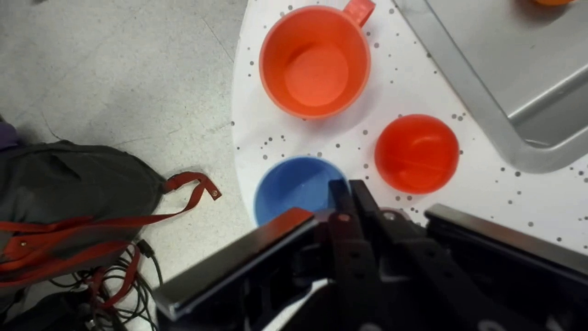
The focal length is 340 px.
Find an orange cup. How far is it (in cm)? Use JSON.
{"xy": [317, 69], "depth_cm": 20.5}
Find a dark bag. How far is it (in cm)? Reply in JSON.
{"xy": [77, 184], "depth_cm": 60.5}
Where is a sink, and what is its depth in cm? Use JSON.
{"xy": [457, 69], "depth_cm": 19.6}
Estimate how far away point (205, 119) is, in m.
0.798
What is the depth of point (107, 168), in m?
0.694
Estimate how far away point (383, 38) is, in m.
0.202
